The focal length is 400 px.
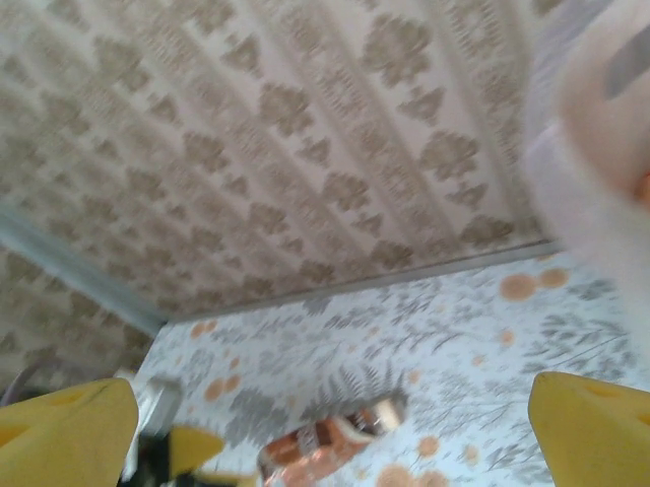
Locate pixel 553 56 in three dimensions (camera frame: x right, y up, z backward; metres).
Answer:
(0.124, 0.103, -0.215)

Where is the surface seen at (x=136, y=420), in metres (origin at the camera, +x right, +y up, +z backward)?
(-0.047, -0.043, -0.096)

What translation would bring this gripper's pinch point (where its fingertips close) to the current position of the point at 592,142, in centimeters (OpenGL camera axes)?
(15.9, 9.6, -14.3)

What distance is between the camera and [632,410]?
0.071m

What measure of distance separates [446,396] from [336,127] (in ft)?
1.075

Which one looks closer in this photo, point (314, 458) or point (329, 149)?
point (314, 458)

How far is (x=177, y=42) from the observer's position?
1.370 ft

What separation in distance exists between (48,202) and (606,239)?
81.8cm

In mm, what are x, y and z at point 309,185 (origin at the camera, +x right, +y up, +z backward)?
(-25, 78, -532)

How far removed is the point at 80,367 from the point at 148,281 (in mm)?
220

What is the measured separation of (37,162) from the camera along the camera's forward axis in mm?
621

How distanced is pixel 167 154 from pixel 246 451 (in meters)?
0.426

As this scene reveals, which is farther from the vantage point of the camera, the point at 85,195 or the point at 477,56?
the point at 85,195

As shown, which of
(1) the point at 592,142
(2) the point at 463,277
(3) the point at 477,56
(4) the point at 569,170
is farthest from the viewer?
(2) the point at 463,277

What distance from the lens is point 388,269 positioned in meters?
0.631

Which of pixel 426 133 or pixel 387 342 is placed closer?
pixel 426 133

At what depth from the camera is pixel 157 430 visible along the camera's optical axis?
13.35 inches

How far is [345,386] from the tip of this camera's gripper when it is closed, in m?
0.457

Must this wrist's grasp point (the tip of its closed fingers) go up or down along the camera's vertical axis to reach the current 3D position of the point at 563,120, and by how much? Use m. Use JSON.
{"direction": "up", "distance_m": 0.093}

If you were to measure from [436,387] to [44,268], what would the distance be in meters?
0.788

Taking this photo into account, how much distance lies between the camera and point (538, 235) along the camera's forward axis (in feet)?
1.673

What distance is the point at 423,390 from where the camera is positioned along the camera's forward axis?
1.508ft

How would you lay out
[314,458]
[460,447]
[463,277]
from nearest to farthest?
[460,447]
[314,458]
[463,277]

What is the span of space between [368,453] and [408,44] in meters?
0.433

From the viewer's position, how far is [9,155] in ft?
2.044

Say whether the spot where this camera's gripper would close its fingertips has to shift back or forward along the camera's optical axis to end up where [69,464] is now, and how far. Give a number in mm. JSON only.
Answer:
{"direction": "back", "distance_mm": 22}

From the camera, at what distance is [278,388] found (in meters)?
0.587
